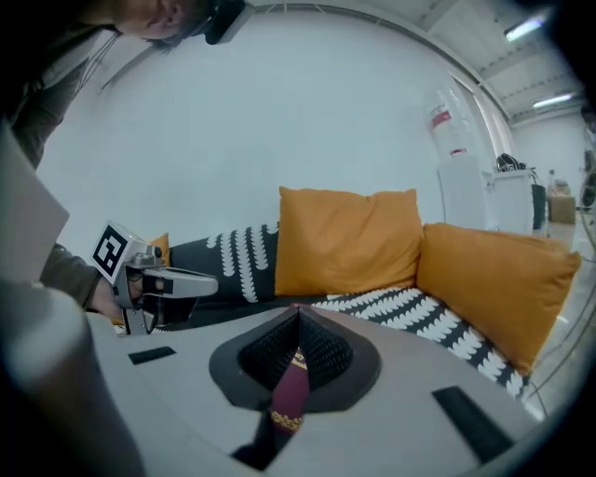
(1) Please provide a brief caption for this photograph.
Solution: Wrist-camera view of a cushioned seat in a workspace
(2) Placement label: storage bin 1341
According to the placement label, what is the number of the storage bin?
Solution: Bin 1341
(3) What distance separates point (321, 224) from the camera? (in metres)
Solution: 0.432
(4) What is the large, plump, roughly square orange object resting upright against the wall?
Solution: It is a cushion.
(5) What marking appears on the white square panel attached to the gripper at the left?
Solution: It bears a black and white square fiducial marker.
